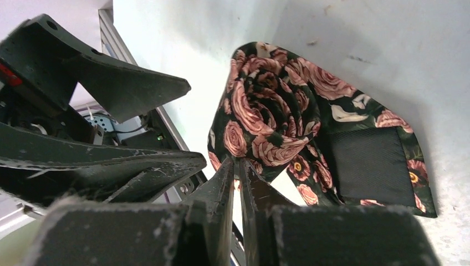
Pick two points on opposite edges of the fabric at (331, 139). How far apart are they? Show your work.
Physical span: about 12.3 cm
Edges: (221, 98), (427, 176)
Apparent span = sqrt((427 - 221)^2 + (176 - 98)^2) = 220 px
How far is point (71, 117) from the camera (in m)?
0.193
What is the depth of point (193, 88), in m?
0.292
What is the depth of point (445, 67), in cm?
11.0
